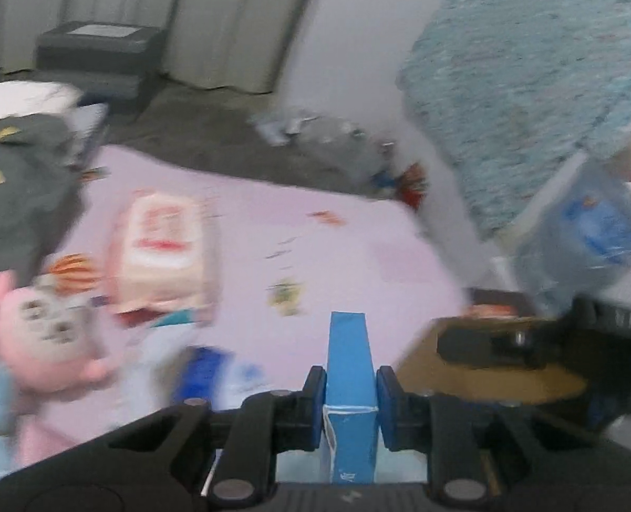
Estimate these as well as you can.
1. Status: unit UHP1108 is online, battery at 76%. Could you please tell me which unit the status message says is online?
The unit reported online is UHP1108.
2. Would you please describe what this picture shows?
A black gripper is in the foreground of a cluttered room, with a pink-covered surface holding a plush toy and various packages, and a large clear plastic bottle off to the right.
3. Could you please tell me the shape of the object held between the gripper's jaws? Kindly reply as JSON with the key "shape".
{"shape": "long rectangular box"}
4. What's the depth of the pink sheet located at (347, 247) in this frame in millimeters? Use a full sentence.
From where the picture was taken, the pink sheet located at (347, 247) is about 604 millimetres away.
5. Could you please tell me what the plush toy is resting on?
The pink-covered surface
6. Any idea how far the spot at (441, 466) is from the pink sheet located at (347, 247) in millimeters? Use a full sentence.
distance from the spot at (441, 466) to the pink sheet located at (347, 247) is roughly 543 millimetres
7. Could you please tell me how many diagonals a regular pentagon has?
Five diagonals
